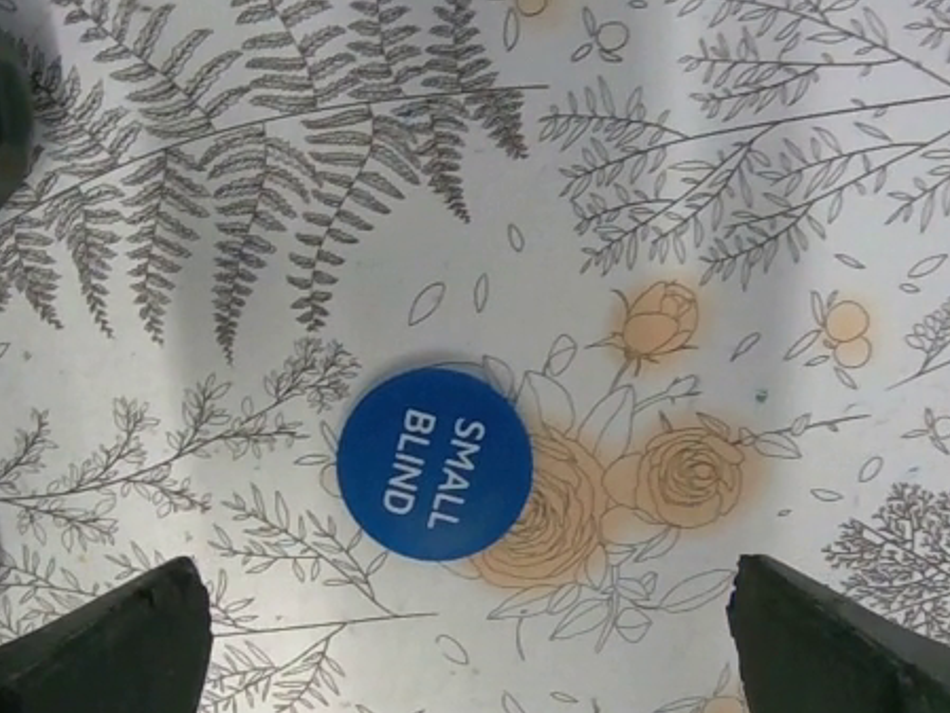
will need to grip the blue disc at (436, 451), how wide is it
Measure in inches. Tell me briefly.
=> Somewhere near 1.9 in.
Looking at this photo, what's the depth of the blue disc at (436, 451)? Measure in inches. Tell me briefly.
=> Looks like 8.9 in.
